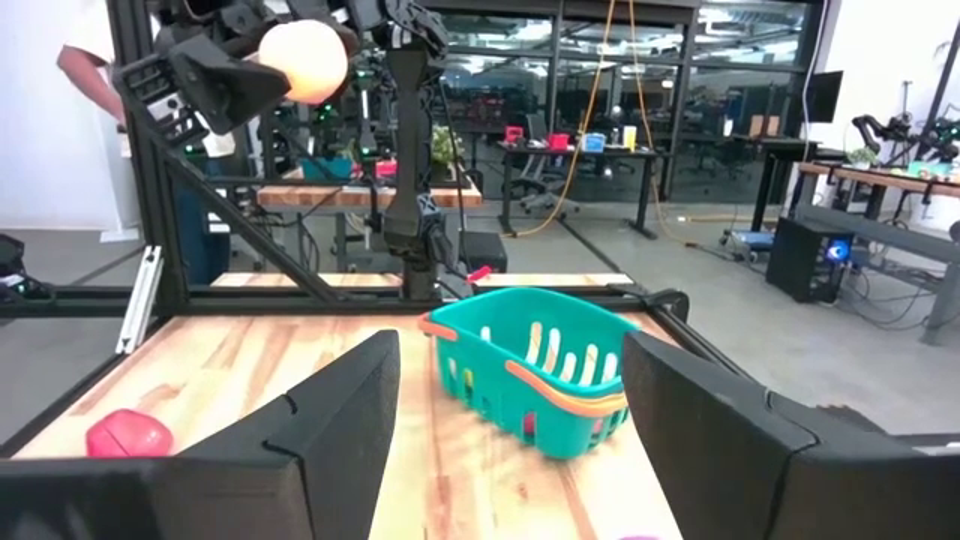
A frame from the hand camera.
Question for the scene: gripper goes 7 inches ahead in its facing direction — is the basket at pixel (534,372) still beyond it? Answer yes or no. yes
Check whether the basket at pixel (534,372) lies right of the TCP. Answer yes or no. yes
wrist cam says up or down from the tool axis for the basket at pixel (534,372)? down
